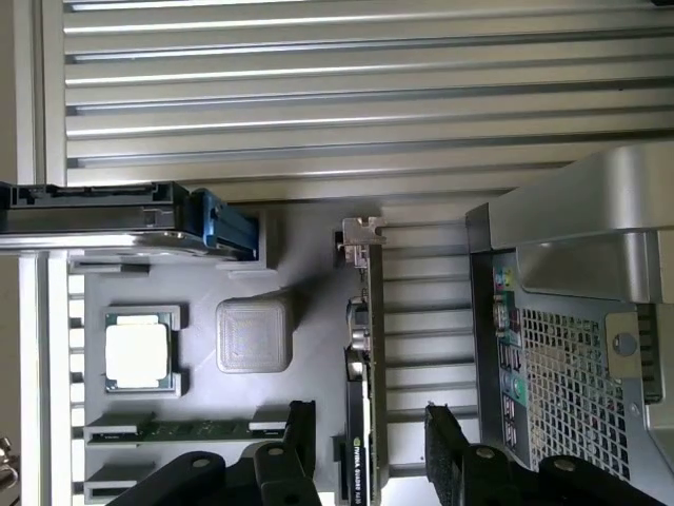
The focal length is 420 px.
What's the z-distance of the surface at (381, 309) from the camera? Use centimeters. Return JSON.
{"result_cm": 29.7}
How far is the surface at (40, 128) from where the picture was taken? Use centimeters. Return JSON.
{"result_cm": 31.5}
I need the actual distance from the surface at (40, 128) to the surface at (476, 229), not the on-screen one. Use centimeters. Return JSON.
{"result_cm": 33.4}
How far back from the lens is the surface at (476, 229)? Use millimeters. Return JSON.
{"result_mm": 276}
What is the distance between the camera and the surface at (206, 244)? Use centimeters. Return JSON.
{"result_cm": 17.4}
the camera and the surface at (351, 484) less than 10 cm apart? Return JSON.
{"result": false}
